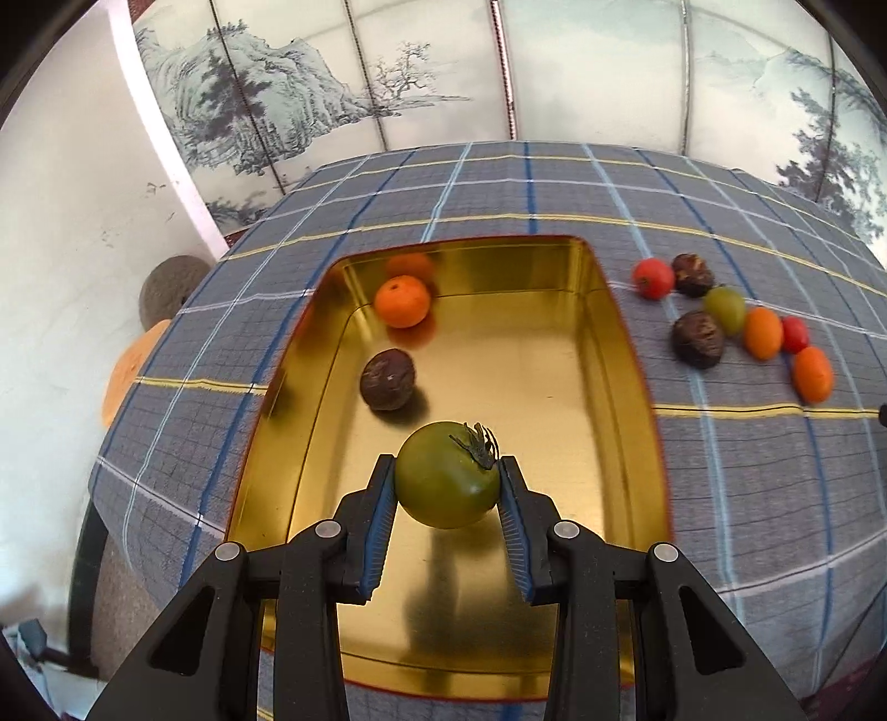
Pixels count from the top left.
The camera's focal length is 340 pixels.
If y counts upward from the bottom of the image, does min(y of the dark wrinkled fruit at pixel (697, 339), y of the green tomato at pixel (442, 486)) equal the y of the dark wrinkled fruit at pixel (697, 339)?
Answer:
No
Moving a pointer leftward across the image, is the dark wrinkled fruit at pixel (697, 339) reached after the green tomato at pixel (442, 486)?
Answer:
No
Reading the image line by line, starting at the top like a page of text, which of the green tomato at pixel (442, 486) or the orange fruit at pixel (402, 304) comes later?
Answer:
The green tomato
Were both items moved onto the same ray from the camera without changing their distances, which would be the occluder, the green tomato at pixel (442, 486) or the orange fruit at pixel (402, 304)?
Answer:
The green tomato
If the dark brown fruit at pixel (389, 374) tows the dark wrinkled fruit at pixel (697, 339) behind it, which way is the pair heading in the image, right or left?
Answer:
Left
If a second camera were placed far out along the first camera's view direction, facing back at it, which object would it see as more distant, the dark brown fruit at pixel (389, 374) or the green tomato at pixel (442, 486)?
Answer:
The green tomato
